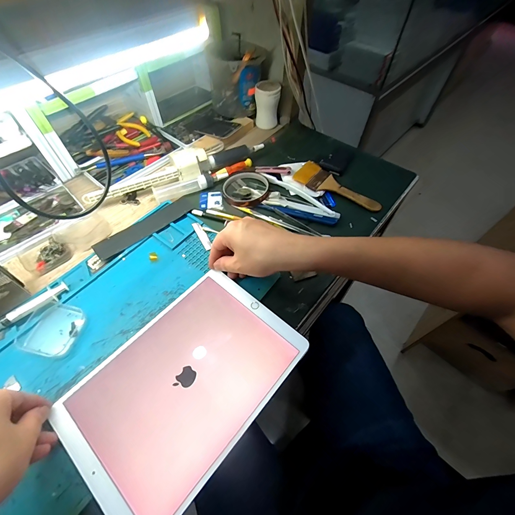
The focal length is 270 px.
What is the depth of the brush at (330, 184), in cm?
49.7
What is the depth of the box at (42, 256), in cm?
41.1
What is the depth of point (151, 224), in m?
0.439
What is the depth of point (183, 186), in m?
0.479
